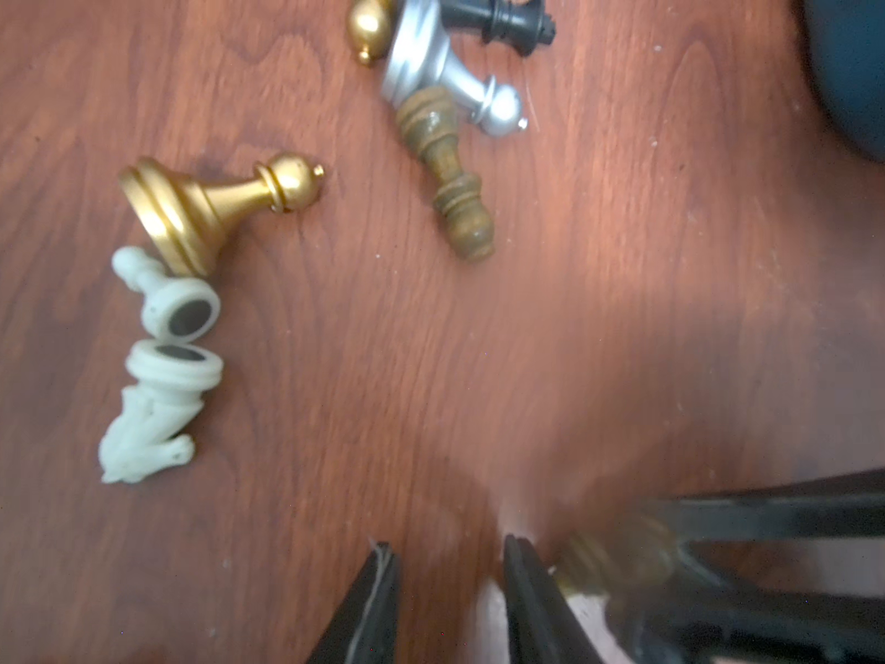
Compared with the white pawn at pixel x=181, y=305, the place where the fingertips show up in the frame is lower.
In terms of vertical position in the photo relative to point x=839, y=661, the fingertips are further up.
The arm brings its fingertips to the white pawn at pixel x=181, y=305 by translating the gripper 5.8 cm to the left, 5.8 cm up and 1.0 cm forward.
